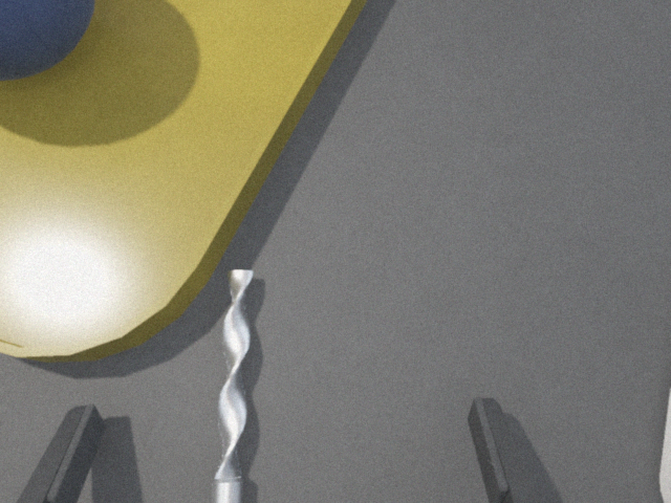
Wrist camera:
Of point (x=580, y=78) and point (x=161, y=280), the one nearer the lens is point (x=161, y=280).
A string stretched from point (x=419, y=215) to point (x=559, y=33) would measure 81 millimetres.
The depth offset of point (x=559, y=33) relative to point (x=419, y=215) is 22 millimetres.
